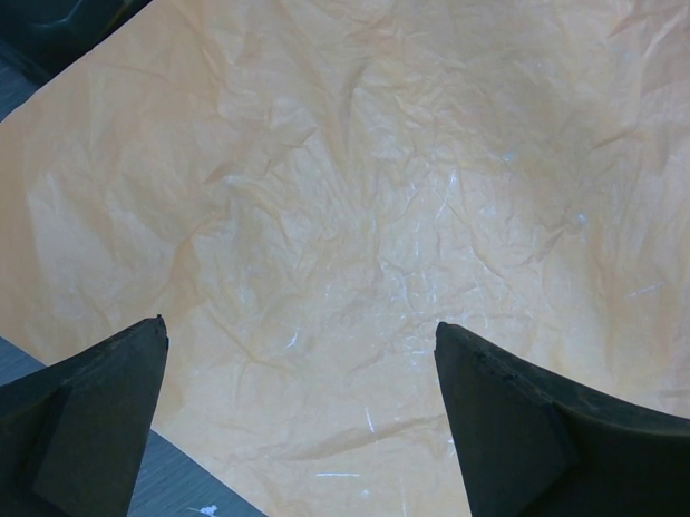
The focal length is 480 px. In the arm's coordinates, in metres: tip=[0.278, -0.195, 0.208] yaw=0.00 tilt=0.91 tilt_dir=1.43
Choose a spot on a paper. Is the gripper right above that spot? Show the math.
Paper: pixel (316, 177)
Spot straight below the gripper: (254, 302)
Error right in the picture ≈ 0.042 m
Error up in the picture ≈ 0.087 m
Picture right, in the arm's axes = (cos(yaw), sin(yaw)) = (cos(0.00), sin(0.00)) = (1.000, 0.000)
Picture up, in the arm's axes = (-sin(yaw), cos(yaw)) = (0.000, 1.000)
Move = error right * picture right + error up * picture up = 0.042 * (1.000, 0.000) + 0.087 * (0.000, 1.000) = (0.042, 0.087) m
Target = tip + move = (0.278, -0.195) + (0.042, 0.087) = (0.320, -0.108) m
Length of the move = sqrt(0.042^2 + 0.087^2) = 0.097 m
Lined up (within 0.02 m)? 0.097 >= 0.02, so no
